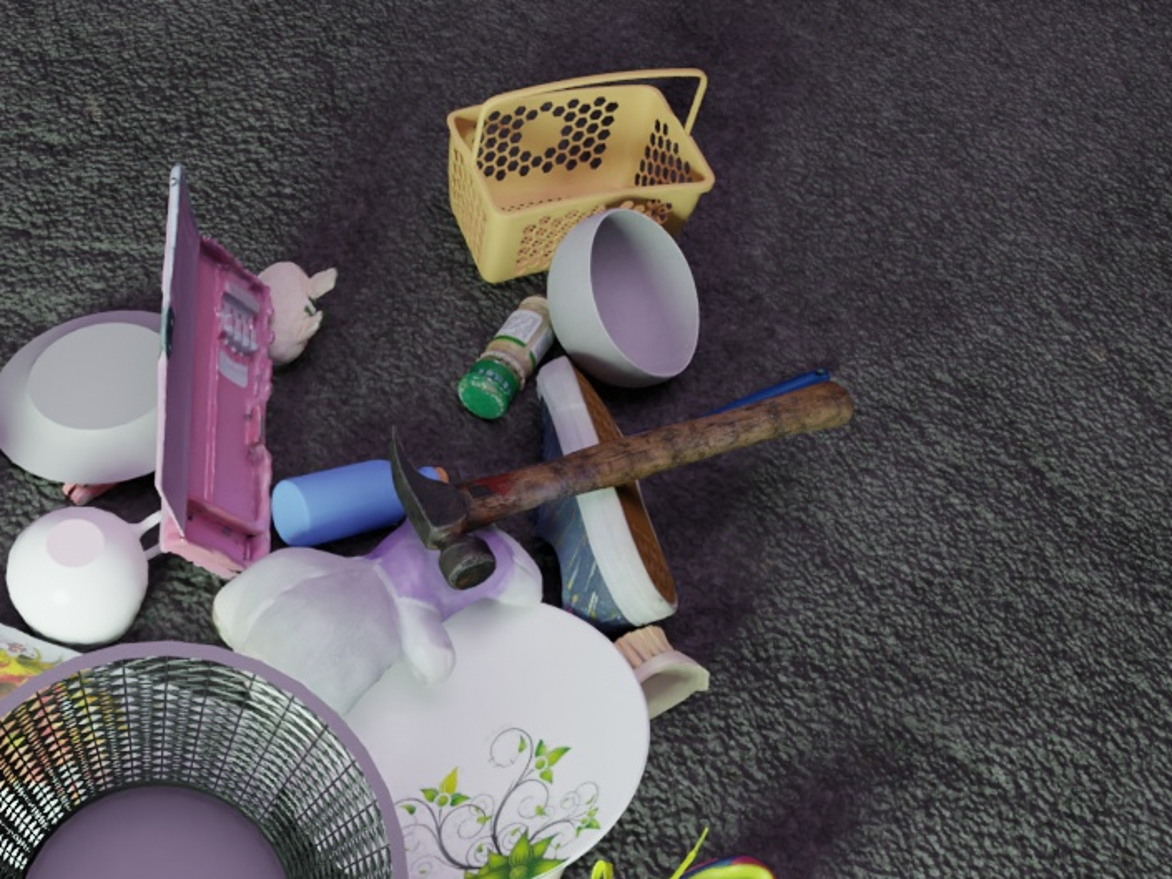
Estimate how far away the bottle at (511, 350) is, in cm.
115.1
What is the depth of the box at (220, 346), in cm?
101.1
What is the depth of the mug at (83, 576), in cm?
99.6
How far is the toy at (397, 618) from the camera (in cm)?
98.3
